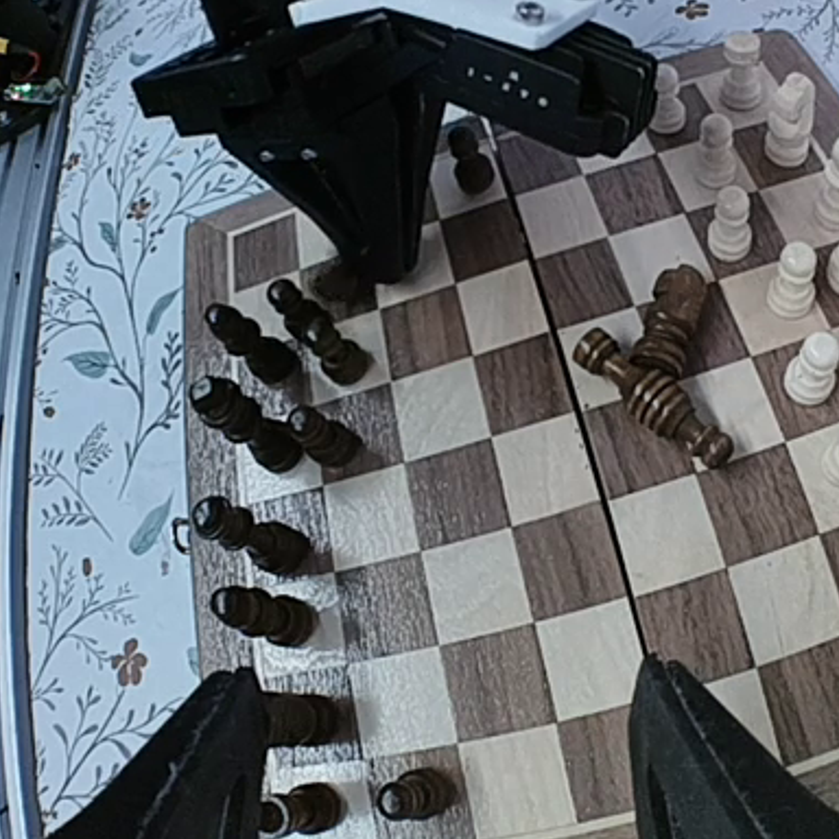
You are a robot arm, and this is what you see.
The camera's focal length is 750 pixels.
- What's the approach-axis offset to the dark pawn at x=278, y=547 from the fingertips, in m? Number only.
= 0.112
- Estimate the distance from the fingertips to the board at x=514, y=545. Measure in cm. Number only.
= 12.7
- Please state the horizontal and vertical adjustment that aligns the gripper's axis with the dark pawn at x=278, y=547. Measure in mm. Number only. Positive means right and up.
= [-50, -73]
